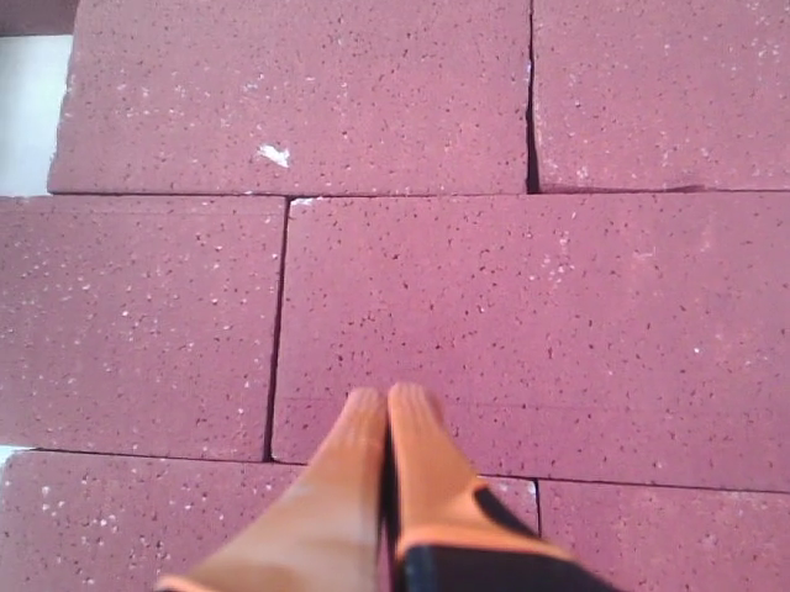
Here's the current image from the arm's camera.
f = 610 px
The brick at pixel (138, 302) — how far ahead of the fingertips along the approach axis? 16.2 cm.
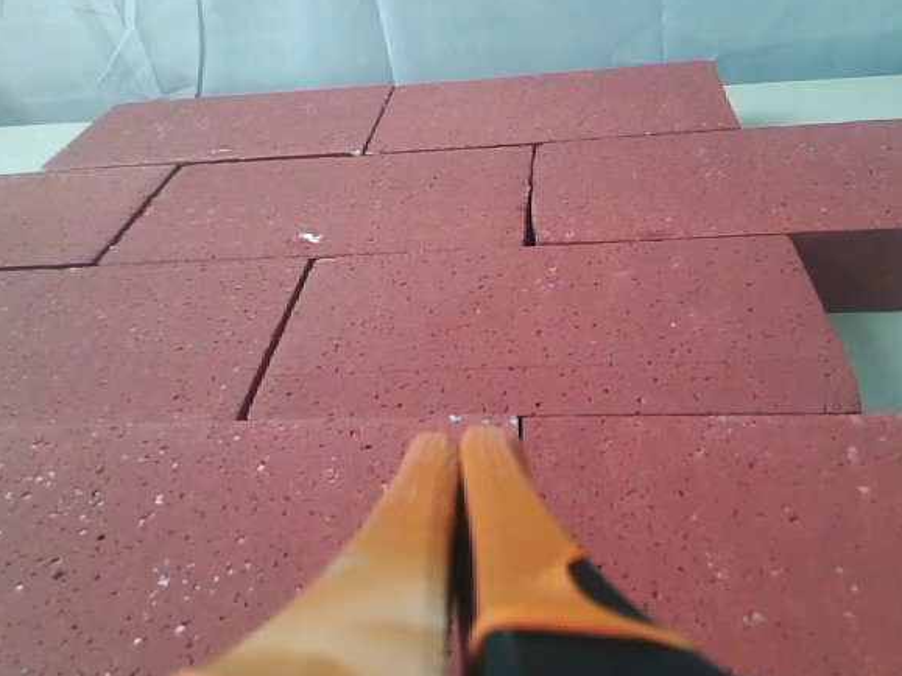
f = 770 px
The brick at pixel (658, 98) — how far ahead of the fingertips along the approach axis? 42.3 cm.
